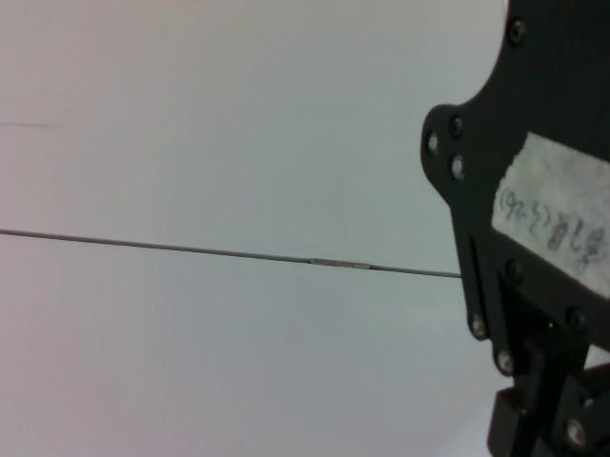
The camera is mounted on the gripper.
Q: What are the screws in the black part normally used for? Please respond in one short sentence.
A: Screws are normally used to fasten parts together.
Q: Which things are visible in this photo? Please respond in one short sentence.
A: The photo shows a black mechanical part with screws, a pale label with handwriting on it, and a plain pale surface crossed by a thin dark line.
Q: How far apart are the point at (210, 142) and pixel (315, 409) in real space, point to point?
A: About 8.4 inches, straight-line.
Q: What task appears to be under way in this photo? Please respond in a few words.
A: No clear task is visible.
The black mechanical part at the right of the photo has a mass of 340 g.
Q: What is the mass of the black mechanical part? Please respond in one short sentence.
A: The black mechanical part has a mass of 340 g.
